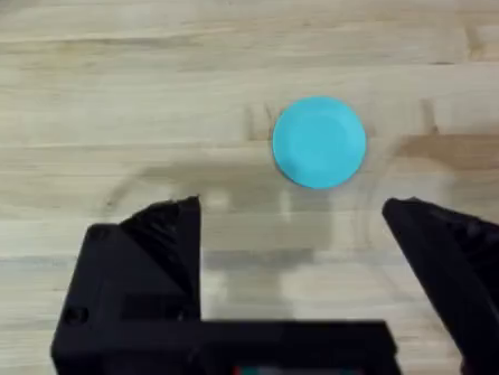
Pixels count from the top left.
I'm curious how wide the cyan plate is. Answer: About 0.115 m.
